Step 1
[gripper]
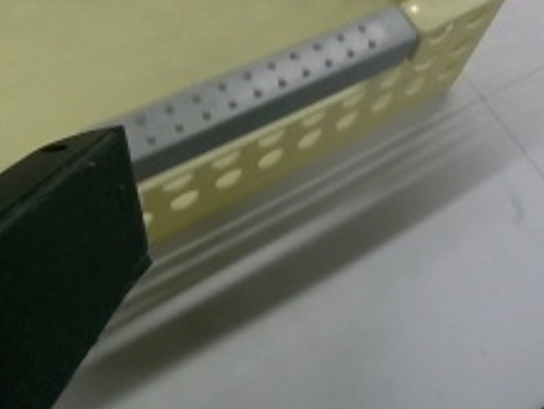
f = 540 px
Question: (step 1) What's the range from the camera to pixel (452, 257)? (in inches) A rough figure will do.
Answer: The distance from the camera to pixel (452, 257) is 7 in.

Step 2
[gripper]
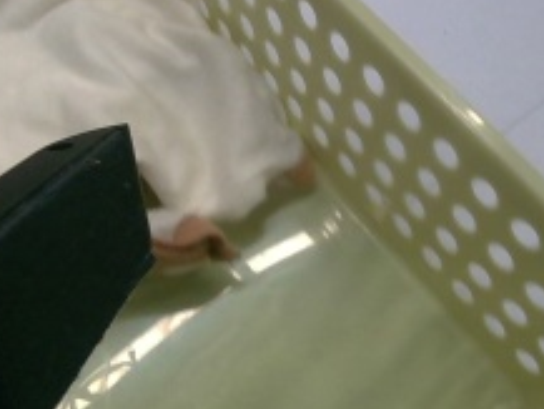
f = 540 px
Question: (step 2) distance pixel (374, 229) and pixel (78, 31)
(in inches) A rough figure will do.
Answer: Taking depth into account, pixel (374, 229) and pixel (78, 31) are 5 in apart.

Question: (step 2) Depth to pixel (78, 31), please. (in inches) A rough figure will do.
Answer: Looking through the camera, pixel (78, 31) is about 8 in away.

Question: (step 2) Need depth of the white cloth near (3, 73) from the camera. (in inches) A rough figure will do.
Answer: The z-distance from the camera to the white cloth near (3, 73) is 8 in.

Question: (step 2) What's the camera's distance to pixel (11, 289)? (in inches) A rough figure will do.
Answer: The distance between the lens and pixel (11, 289) is 3 in.

